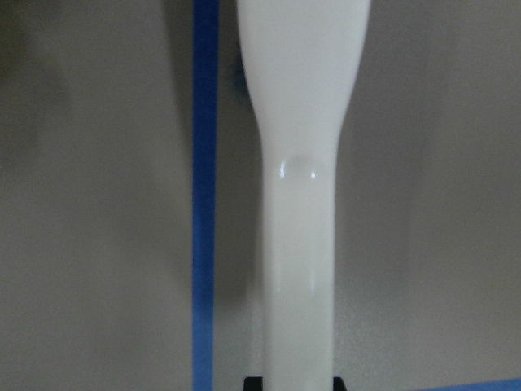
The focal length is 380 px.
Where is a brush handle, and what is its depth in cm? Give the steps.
Pixel: (299, 223)
Opposite edges: (263, 271), (333, 272)
Size in pixels = sqrt((333 - 263)^2 + (272 - 271)^2) = 70 px
True size: about 2.0 cm
Depth = focal length * true size / size in pixels = 380 * 2.0 / 70 = 10.9 cm
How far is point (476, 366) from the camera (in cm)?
21.6
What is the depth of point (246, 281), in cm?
17.9
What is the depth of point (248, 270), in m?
0.178
